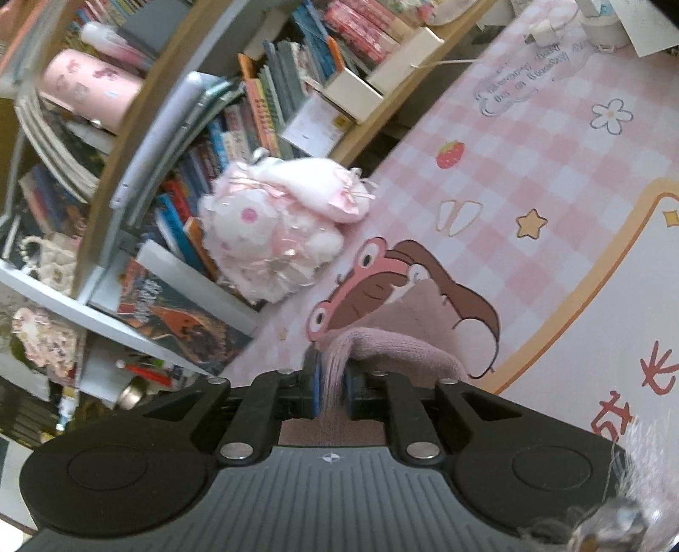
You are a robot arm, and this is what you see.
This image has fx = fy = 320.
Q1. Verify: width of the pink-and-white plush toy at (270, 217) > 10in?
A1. No.

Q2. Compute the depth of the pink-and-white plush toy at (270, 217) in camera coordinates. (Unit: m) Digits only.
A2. 0.346

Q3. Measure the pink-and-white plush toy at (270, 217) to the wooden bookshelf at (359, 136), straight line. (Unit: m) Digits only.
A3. 0.173

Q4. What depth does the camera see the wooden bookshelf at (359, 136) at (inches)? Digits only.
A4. 15.6

